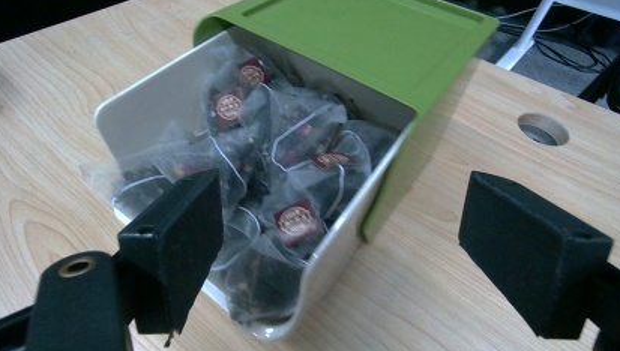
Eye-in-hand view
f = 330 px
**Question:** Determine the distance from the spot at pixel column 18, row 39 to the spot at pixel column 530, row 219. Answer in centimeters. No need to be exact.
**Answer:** 55 centimeters

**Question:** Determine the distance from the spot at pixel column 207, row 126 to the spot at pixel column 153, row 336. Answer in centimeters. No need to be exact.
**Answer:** 13 centimeters

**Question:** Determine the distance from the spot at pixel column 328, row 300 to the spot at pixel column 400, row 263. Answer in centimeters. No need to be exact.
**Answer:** 6 centimeters

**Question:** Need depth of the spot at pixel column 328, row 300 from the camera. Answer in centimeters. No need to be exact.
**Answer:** 22 centimeters

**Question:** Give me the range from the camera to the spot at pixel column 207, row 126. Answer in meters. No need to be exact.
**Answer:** 0.21 meters

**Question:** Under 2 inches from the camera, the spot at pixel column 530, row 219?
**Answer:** No

